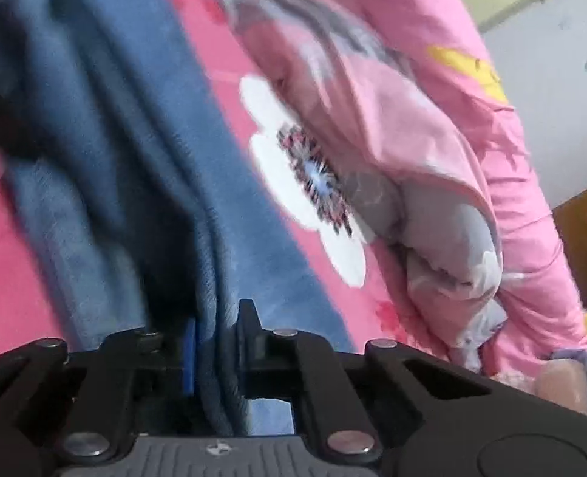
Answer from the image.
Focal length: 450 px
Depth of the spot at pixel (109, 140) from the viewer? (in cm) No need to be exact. 15 centimeters.
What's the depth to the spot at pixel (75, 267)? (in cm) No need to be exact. About 14 centimeters from the camera.
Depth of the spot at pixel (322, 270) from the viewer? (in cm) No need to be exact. 38 centimeters from the camera.
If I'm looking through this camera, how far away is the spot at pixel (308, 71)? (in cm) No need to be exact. I'd say 48 centimeters.
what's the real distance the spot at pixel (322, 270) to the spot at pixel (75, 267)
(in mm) Estimated: 259 millimeters.
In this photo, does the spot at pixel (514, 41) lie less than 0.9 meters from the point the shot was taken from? no
